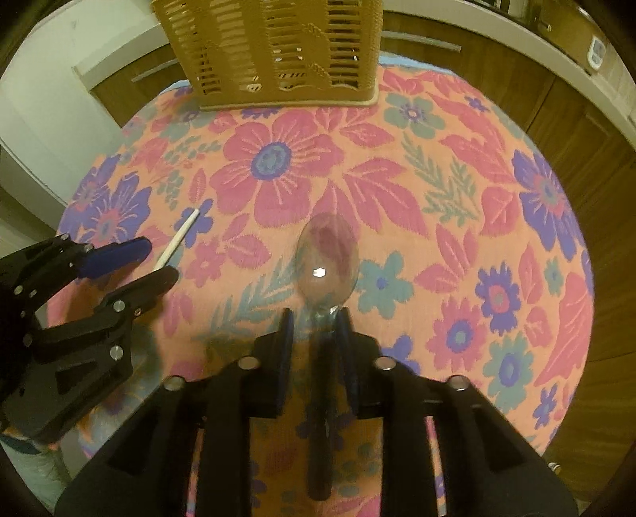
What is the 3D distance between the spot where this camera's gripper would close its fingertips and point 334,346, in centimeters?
1.4

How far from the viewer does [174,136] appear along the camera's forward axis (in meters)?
0.196

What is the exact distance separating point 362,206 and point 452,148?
10.3 centimetres

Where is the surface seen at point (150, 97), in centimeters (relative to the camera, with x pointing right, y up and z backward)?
(-37.0, 35.7, -35.5)

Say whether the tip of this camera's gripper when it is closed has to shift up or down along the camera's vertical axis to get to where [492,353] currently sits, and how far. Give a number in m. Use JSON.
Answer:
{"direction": "down", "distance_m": 0.022}

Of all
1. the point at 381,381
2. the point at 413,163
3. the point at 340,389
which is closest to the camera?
the point at 381,381

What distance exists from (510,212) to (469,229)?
0.050 meters

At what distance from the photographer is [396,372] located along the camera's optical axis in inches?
2.84

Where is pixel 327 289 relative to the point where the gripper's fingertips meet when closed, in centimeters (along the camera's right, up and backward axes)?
(0.4, 2.0, 0.0)

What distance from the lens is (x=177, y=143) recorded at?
0.190m

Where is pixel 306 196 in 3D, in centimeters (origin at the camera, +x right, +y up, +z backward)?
(-0.7, 4.0, -15.5)

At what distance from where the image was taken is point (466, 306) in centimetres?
12.4

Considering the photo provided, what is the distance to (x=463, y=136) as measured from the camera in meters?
0.170

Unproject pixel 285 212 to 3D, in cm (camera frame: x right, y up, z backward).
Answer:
(-2.0, 2.9, -15.3)

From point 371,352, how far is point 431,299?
0.205 ft

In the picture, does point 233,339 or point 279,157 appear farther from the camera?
point 279,157

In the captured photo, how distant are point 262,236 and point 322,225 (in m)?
0.037

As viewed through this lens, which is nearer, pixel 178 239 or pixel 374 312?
pixel 374 312

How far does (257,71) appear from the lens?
0.160m

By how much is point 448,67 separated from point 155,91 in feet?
1.893

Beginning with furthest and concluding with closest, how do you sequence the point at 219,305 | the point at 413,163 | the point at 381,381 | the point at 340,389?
1. the point at 413,163
2. the point at 219,305
3. the point at 340,389
4. the point at 381,381

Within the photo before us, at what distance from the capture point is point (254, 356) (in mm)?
85

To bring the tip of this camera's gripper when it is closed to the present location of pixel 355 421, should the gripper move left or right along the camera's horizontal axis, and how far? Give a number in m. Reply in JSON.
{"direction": "right", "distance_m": 0.020}

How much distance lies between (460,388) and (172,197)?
0.214m

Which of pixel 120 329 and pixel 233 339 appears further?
pixel 233 339

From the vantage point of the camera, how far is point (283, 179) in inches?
6.38

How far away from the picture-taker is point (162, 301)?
13.8 centimetres
